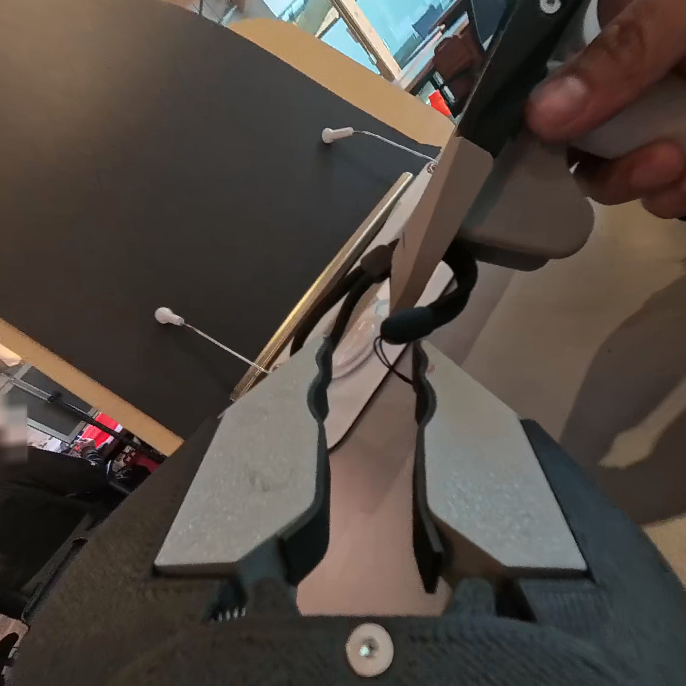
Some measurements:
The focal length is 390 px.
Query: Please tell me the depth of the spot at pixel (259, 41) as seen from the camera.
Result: 36.0 centimetres
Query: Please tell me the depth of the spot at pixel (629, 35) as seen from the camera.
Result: 11.5 centimetres
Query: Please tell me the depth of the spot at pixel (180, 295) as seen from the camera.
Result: 27.2 centimetres
